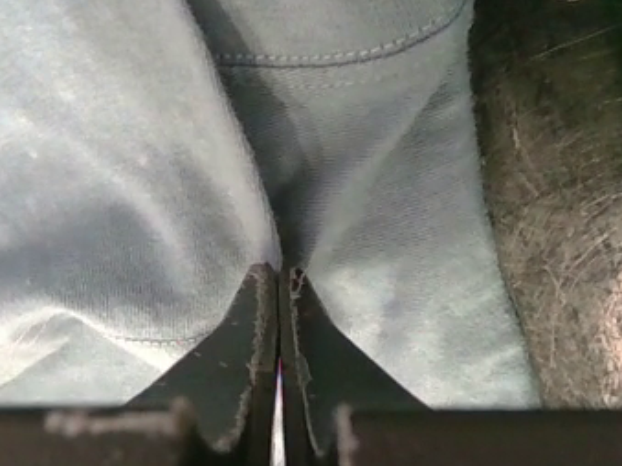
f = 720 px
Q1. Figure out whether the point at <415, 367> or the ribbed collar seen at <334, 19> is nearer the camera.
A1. The ribbed collar seen at <334, 19>.

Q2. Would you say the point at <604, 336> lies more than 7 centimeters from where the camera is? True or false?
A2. True.

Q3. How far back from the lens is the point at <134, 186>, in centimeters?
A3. About 15.4 centimeters.

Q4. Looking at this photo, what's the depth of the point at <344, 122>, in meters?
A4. About 0.140 meters.

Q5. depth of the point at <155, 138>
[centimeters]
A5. About 14.6 centimeters.

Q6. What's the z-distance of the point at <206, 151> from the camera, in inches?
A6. About 5.6 inches.

